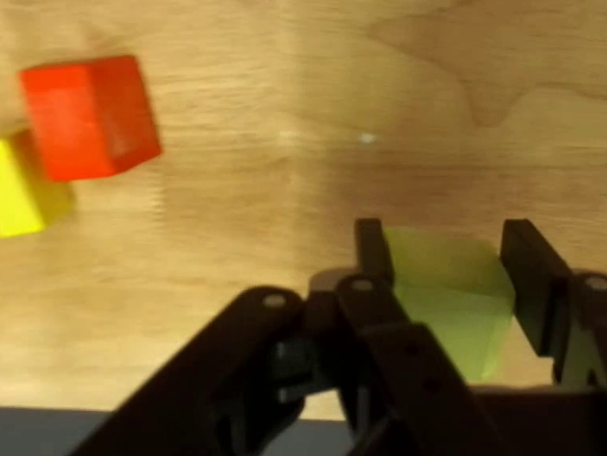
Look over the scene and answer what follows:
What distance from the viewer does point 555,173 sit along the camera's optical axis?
235mm

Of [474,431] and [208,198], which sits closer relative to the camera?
[474,431]

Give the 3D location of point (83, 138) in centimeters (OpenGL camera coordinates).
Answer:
(-7.6, 3.1, -20.9)

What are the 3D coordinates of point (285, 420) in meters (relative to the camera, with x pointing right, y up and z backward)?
(-0.004, -0.039, -0.120)

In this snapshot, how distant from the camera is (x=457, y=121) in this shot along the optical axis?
9.02 inches

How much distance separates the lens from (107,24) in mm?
224

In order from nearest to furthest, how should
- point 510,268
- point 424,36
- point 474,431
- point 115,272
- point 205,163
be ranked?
point 474,431, point 510,268, point 424,36, point 205,163, point 115,272

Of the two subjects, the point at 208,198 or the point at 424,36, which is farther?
the point at 208,198

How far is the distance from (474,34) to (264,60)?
81mm

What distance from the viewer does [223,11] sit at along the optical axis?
21.9 cm

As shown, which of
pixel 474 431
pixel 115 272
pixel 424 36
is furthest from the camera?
pixel 115 272

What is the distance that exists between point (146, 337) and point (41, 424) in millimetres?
80

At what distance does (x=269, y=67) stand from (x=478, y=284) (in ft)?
0.410

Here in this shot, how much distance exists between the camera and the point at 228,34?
22.2 cm

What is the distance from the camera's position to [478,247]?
0.162 m

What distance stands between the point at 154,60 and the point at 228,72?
0.093ft

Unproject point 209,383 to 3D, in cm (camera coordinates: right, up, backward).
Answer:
(-1.5, -2.5, -9.6)

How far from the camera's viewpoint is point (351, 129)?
234mm

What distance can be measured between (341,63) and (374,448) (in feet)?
0.555

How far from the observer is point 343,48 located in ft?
0.726

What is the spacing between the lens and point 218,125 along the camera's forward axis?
0.237 m

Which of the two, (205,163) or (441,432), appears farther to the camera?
(205,163)

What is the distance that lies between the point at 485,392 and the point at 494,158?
0.158 meters
